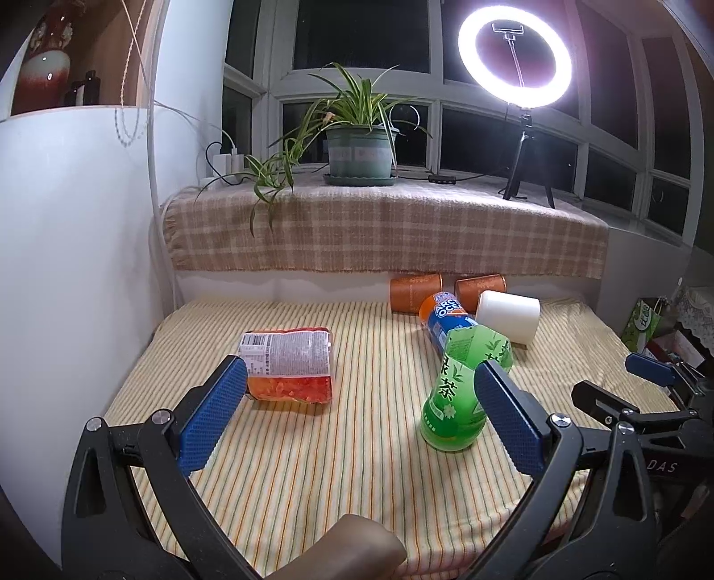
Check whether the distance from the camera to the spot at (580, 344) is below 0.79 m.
yes
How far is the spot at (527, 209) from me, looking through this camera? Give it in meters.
0.419 m
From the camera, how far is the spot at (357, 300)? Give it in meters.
0.495 m
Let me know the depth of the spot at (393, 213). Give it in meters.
0.424 m
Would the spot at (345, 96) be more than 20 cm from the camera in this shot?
yes
